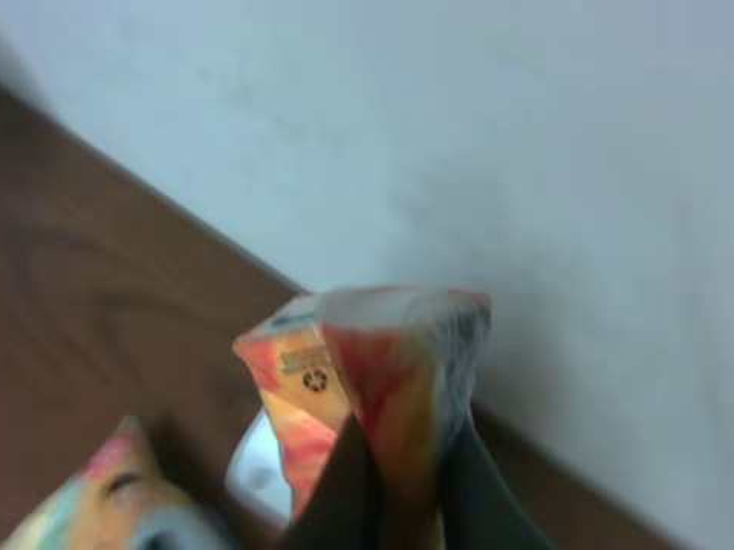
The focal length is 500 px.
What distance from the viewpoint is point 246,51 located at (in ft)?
0.93

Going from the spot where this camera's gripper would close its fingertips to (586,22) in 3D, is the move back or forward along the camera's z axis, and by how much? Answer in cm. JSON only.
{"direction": "forward", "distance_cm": 9.3}

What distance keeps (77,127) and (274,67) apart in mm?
253

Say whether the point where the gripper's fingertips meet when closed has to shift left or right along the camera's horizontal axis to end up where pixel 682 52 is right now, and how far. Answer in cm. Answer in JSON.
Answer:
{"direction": "right", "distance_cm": 11.3}

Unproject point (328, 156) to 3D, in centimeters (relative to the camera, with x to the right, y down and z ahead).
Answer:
(-2.3, -7.2, 30.2)

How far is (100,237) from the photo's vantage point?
407mm

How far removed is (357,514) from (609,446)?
1.114 ft

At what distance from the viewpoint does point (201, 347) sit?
373mm

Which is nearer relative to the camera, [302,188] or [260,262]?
[302,188]

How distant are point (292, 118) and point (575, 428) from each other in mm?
284

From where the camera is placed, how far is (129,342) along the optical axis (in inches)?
14.26

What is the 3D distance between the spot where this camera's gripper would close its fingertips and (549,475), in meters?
0.34

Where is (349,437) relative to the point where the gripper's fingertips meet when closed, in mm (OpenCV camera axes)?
(-8, -8, -13)

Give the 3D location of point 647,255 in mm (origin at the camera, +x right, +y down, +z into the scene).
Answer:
(137, -9, 233)

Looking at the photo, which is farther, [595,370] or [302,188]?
[302,188]

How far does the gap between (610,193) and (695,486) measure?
23.1 centimetres

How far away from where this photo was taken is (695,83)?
7.11 inches

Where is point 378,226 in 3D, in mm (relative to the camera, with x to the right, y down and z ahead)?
(8, -31, 317)

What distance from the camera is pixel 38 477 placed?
0.30 metres

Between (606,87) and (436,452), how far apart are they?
0.18 metres

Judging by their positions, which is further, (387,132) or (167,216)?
(167,216)

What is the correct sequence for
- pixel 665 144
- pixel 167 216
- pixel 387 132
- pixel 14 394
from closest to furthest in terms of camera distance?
pixel 665 144 → pixel 387 132 → pixel 14 394 → pixel 167 216

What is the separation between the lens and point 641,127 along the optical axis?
0.655 feet

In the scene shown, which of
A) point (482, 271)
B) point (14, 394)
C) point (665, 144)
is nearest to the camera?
point (665, 144)

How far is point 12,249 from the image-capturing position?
38.1cm

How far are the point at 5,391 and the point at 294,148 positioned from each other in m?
0.24

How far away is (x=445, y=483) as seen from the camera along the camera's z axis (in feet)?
0.23
